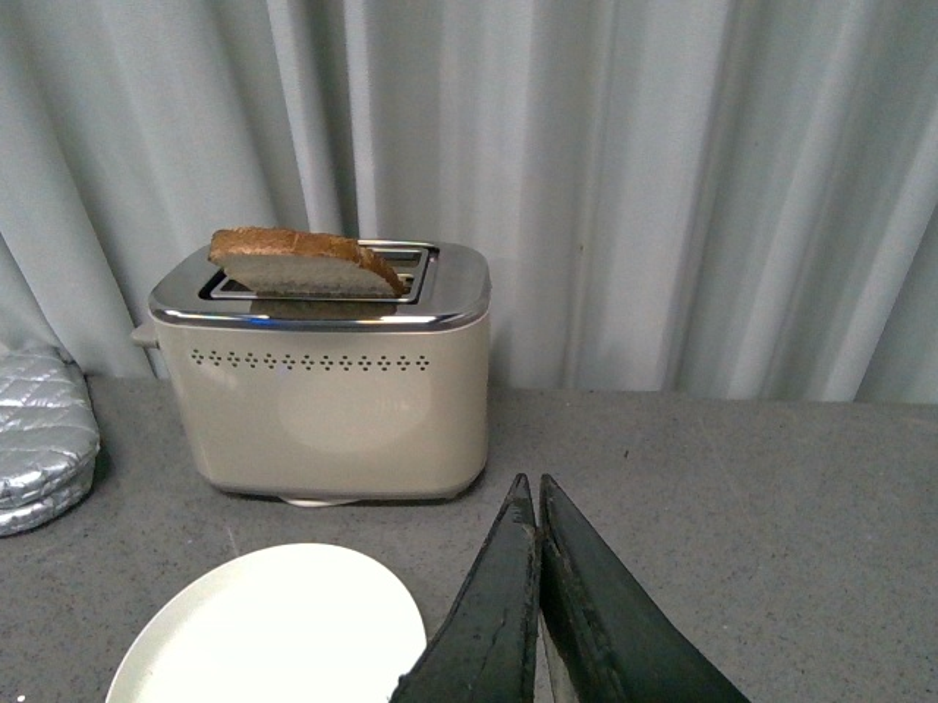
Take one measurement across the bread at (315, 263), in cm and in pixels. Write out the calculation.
Real size ≈ 10.9 cm
Edge pixels: (208, 257), (391, 268)
Size in the image = sqrt((391 - 208)^2 + (268 - 257)^2) = 183 px
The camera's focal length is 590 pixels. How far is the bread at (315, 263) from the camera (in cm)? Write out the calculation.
Depth = focal length * real size / size in the image = 590 * 10.9 / 183 = 35.1 cm
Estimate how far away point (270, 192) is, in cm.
57.1
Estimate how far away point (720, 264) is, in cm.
60.6
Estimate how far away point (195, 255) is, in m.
0.481
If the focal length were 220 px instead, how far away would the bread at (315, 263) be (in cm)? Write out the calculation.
Depth = focal length * real size / size in the image = 220 * 10.9 / 183 = 13.1 cm
